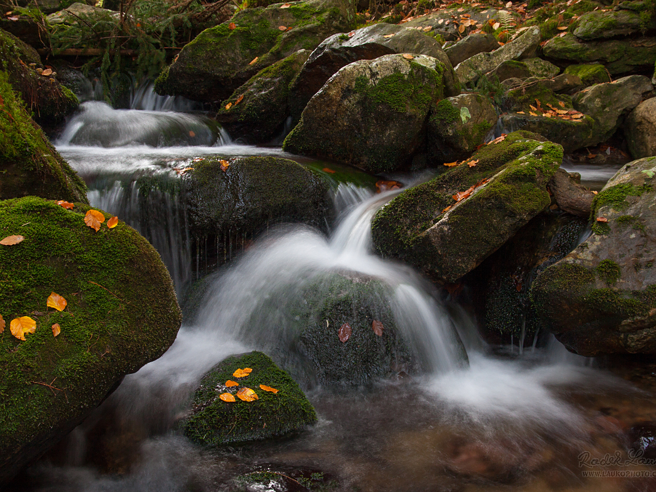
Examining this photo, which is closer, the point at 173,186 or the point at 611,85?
the point at 173,186

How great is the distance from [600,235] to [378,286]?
206 centimetres

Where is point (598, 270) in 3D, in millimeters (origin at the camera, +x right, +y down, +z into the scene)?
(2349, 210, 3753)

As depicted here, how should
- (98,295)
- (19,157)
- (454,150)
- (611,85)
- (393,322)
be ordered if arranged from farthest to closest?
(611,85) > (454,150) > (393,322) > (19,157) > (98,295)

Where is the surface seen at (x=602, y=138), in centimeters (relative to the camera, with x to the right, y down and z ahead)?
(468, -183, 737)

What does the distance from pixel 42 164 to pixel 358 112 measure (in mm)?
3906

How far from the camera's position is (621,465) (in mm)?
2909

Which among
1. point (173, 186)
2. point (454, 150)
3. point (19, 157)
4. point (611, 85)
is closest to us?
point (19, 157)

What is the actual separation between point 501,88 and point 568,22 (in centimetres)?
391

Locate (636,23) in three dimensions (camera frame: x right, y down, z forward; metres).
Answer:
(5.83, -4.20, 8.16)

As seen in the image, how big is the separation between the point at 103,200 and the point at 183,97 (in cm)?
493

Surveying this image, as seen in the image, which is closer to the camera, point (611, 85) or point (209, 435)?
point (209, 435)

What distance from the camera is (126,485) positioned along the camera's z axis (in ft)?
8.97

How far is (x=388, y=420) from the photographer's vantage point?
11.2ft

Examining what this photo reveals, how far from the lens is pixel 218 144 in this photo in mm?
7710

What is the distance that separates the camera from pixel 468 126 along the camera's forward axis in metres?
5.82

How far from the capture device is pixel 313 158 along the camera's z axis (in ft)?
21.1

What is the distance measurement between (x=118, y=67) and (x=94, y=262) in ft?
27.7

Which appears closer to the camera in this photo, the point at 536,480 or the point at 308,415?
the point at 536,480

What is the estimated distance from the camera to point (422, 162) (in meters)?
6.40

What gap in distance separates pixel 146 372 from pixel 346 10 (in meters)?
8.93

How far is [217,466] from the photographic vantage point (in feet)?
9.39

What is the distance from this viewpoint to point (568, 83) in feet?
26.1
